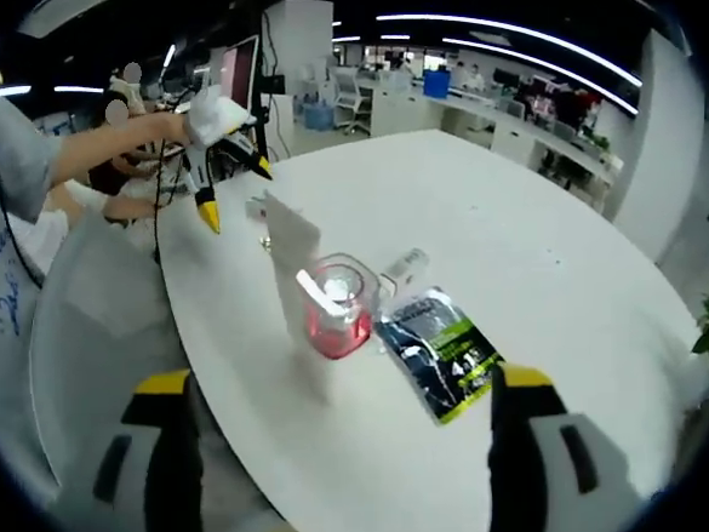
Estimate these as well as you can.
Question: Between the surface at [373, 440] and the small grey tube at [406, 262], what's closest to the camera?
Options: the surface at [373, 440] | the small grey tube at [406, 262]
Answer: the surface at [373, 440]

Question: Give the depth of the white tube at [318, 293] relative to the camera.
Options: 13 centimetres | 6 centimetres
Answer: 13 centimetres

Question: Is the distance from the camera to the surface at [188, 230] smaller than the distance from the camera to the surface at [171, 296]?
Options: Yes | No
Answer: No

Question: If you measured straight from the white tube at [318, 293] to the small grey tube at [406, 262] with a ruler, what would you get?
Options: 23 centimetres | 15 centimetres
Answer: 23 centimetres

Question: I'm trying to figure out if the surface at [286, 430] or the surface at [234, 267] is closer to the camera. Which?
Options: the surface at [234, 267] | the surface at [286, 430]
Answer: the surface at [286, 430]

